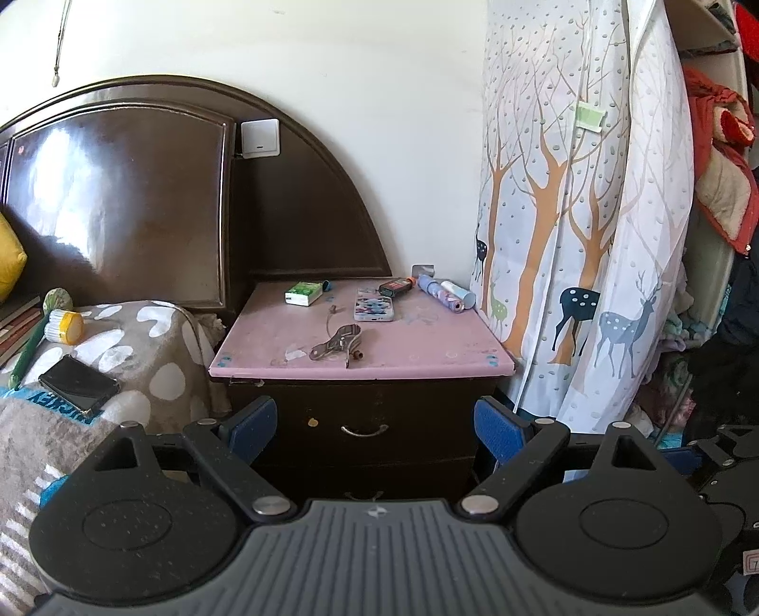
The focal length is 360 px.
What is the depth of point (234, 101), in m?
0.625
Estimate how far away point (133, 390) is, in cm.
40.2
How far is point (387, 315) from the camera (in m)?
0.657
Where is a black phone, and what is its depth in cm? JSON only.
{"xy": [77, 383], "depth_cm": 37.4}
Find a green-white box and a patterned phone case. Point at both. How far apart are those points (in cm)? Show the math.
Green-white box: at (303, 294), depth ≈ 70.5 cm
Patterned phone case: at (374, 303), depth ≈ 70.3 cm
Gap across the image ≈ 14.4 cm
Depth gap = 70.5 − 70.3 = 0.2 cm
Total distance = √(gap across the image² + depth gap²) = √(14.4² + 0.2²) = 14.4 cm
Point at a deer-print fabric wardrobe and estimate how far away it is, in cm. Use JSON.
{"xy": [583, 237], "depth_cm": 43.0}
